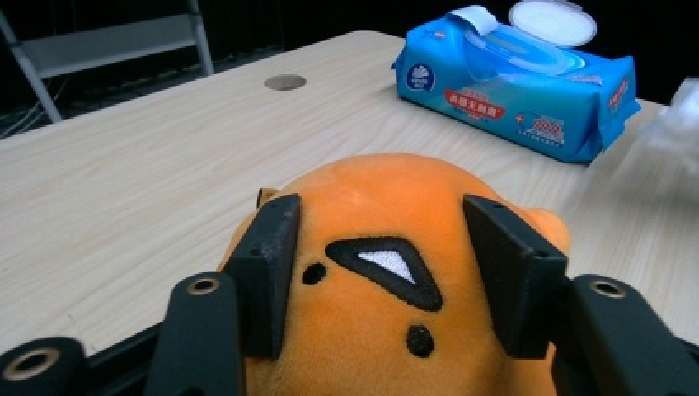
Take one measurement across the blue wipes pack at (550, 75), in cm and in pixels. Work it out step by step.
Real size ≈ 21.5 cm
Endpoints: (423, 25), (636, 110)
Size in pixels = √((636 - 423)² + (110 - 25)²) = 229 px
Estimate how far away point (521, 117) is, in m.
0.308
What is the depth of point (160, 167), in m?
0.291
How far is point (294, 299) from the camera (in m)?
0.082
